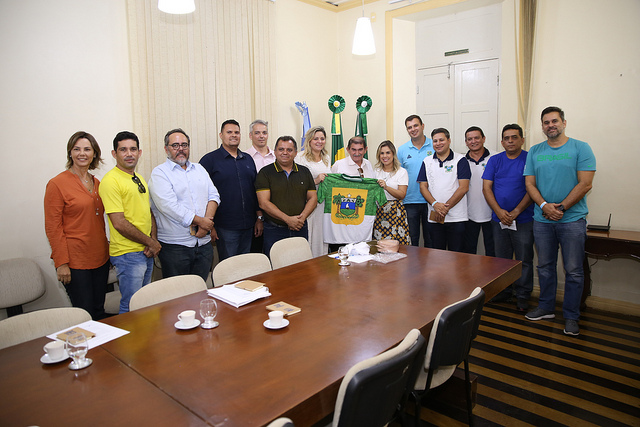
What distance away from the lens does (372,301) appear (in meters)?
2.16

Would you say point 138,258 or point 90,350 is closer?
point 90,350

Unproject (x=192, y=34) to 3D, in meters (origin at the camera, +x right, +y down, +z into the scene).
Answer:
(-1.48, -2.07, 4.55)

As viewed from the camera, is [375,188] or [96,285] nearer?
[96,285]

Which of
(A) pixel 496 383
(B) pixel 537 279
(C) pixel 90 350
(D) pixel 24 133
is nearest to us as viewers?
(C) pixel 90 350

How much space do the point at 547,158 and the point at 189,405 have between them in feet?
12.4

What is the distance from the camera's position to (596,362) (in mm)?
3150

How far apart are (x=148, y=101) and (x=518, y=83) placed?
170 inches

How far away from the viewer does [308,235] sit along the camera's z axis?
432cm

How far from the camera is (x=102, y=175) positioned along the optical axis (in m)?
3.99

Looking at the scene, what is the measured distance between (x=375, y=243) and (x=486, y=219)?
1648 mm

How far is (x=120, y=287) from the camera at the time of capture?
3096 mm

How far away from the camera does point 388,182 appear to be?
4320 mm

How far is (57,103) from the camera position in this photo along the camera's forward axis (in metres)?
3.68

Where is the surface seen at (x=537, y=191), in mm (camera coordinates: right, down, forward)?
(2130, -215, 3844)

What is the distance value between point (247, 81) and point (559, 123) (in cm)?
362

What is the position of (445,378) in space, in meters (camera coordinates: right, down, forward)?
(0.67, 0.89, 2.11)

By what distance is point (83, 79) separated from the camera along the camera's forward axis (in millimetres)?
3828

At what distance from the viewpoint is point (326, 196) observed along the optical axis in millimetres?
4293

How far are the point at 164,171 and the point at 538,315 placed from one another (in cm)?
391

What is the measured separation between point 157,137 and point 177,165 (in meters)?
1.08

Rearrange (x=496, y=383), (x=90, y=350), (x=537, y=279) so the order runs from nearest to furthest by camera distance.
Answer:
(x=90, y=350), (x=496, y=383), (x=537, y=279)
